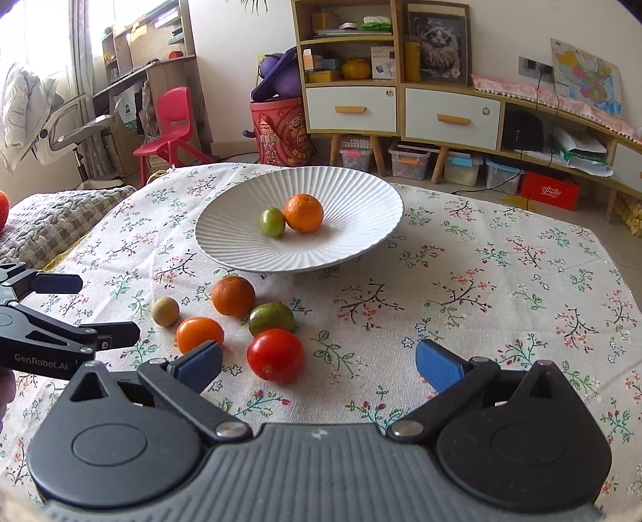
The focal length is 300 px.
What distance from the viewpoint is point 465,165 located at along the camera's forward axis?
1.057 m

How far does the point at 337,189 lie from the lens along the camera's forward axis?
0.353 meters

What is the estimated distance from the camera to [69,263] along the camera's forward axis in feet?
1.094

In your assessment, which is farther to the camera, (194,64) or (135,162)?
(135,162)

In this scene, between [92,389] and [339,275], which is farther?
[339,275]

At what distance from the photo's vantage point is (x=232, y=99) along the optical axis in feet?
4.777

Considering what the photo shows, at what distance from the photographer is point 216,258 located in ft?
0.792

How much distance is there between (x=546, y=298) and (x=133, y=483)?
0.319 metres

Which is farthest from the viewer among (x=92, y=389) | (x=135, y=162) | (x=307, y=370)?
(x=135, y=162)

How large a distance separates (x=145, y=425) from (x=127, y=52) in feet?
8.763

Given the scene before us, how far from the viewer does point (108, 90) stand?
1384mm

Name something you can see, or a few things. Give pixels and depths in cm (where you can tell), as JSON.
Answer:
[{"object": "mandarin", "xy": [304, 213], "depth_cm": 30.4}, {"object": "red tomato", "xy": [275, 354], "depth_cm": 18.1}, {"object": "small tan fruit", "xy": [165, 311], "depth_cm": 23.5}, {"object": "orange tomato", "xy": [200, 333]}, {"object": "small green fruit", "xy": [272, 222], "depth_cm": 30.9}, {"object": "green-brown fruit", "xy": [272, 319], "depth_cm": 21.1}]

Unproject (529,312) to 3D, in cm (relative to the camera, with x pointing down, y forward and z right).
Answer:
(3.5, 21.9, 19.0)

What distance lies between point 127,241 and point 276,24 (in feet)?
4.537

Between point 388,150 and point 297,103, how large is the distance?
44.6 cm

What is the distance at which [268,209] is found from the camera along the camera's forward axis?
317 millimetres

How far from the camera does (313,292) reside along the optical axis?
0.845ft

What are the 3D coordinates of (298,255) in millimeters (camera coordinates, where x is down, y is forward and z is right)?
(-17, 282, -19)
